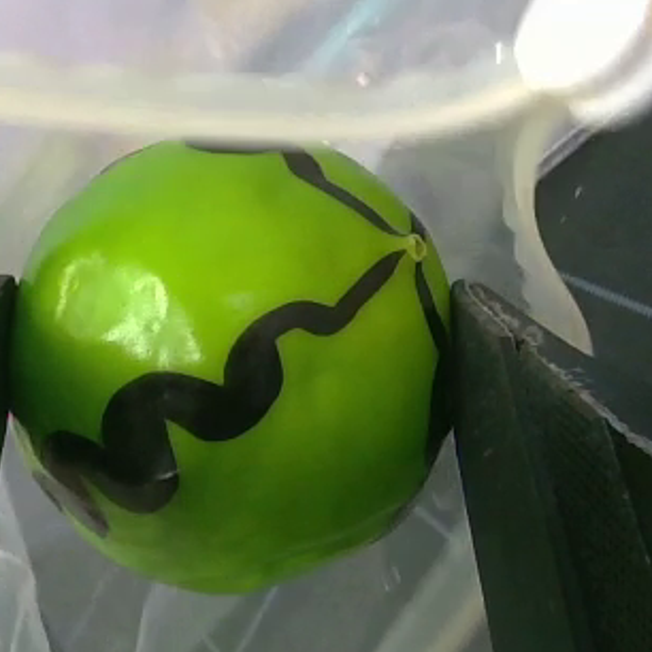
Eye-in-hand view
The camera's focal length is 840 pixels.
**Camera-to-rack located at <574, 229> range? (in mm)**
Not in the image.

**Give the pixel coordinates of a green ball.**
<222, 361>

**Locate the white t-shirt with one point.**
Not in this picture.

